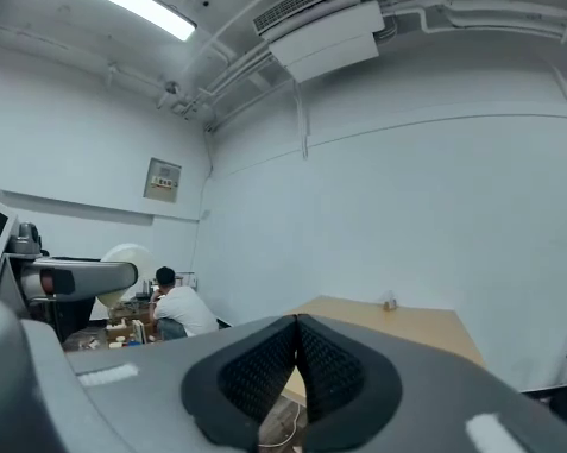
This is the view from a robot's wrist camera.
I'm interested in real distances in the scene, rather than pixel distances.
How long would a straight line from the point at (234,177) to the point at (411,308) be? Straight line: 2198 mm.
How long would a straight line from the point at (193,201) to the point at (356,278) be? Straight line: 2249 mm.
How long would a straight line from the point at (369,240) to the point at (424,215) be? Straight line: 407 mm.
